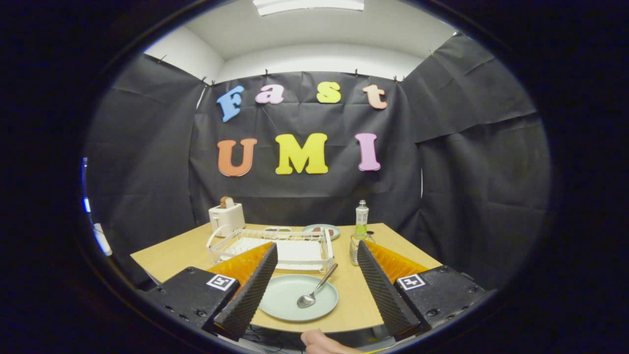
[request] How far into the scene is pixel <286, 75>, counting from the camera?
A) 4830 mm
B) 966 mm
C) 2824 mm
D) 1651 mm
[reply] B
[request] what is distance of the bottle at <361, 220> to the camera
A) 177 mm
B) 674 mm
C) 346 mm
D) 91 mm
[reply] B
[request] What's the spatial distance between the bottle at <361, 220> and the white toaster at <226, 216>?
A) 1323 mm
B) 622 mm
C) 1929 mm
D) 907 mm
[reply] B
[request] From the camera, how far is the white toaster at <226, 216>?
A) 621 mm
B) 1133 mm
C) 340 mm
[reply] A
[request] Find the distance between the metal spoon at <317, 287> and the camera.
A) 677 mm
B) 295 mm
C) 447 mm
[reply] B
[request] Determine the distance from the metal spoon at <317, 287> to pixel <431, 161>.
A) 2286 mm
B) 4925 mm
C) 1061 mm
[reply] C
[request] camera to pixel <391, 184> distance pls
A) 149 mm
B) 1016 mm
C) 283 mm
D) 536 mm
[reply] B
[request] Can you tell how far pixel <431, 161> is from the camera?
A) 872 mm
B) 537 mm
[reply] A
